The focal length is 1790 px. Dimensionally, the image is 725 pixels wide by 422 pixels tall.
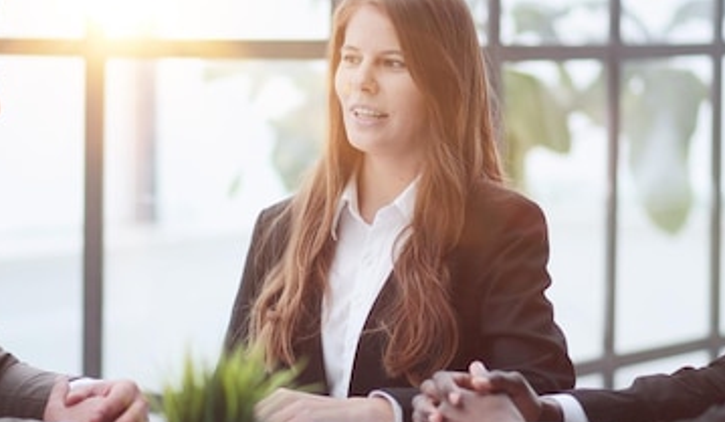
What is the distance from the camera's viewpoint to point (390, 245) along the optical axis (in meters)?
3.02

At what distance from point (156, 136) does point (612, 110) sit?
146 centimetres

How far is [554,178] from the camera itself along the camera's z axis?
464 cm

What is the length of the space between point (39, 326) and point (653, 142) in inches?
77.1

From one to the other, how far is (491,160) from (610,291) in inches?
65.4

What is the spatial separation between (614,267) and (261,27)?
54.4 inches

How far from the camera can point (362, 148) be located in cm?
304

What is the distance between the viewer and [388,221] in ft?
9.98

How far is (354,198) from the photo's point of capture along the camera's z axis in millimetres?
3098

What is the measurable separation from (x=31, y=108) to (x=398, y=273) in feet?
3.43

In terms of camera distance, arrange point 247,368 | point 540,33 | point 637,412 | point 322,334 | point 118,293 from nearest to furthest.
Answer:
1. point 247,368
2. point 637,412
3. point 322,334
4. point 118,293
5. point 540,33

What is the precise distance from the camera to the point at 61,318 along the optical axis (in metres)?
3.74

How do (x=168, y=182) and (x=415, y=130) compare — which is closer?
(x=415, y=130)

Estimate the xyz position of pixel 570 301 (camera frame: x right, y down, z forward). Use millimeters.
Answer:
(553, 242, 4741)

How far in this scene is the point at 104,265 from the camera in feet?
12.2

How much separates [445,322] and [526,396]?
491mm

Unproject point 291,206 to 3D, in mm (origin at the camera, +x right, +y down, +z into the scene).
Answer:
(-125, -7, 3161)

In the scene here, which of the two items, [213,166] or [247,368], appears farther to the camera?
[213,166]

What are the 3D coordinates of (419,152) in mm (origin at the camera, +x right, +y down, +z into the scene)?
(97, -101, 3063)

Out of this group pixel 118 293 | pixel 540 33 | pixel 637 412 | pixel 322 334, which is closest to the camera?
pixel 637 412

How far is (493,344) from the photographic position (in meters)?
2.93

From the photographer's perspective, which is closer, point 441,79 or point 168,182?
point 441,79

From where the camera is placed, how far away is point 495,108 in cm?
334
